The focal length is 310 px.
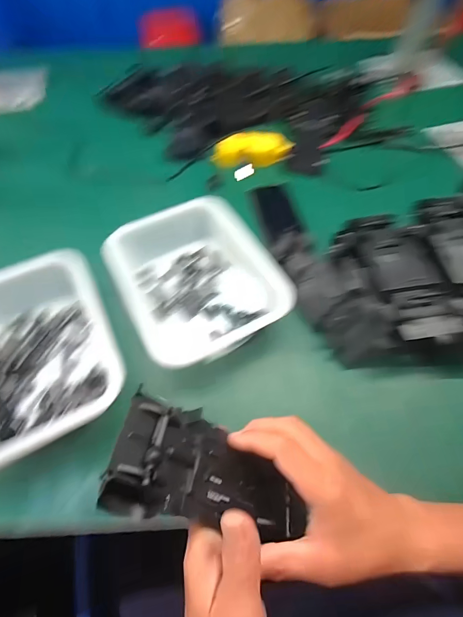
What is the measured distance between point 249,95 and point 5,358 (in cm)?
80.0

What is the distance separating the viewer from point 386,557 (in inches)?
7.88

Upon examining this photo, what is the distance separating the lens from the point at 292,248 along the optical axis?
45.4 cm

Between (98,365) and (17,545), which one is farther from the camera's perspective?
(17,545)

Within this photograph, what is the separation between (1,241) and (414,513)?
772mm

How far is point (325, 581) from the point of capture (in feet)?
0.65

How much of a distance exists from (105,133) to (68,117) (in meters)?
0.09

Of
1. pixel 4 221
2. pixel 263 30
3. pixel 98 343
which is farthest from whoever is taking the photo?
pixel 263 30

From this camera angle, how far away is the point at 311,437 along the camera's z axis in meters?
0.24

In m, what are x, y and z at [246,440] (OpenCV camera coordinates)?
(0.011, 0.102, 0.233)

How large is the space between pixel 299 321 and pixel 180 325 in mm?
166

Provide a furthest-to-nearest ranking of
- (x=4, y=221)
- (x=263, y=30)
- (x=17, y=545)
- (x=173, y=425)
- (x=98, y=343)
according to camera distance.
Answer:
(x=263, y=30), (x=4, y=221), (x=17, y=545), (x=98, y=343), (x=173, y=425)

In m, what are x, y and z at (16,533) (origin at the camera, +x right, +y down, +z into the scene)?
(-0.225, 0.236, 0.312)

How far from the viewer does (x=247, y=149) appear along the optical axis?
0.63m

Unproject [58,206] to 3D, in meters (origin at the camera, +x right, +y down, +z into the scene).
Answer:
(-0.399, -0.231, 0.720)

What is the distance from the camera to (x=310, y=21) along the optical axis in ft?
6.15

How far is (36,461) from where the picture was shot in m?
0.34

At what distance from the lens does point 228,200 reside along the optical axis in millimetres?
643

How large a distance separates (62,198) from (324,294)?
25.40 inches

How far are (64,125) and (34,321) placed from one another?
55.9cm

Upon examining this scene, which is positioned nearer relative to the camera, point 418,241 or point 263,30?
point 418,241

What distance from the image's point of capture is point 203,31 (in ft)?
6.54
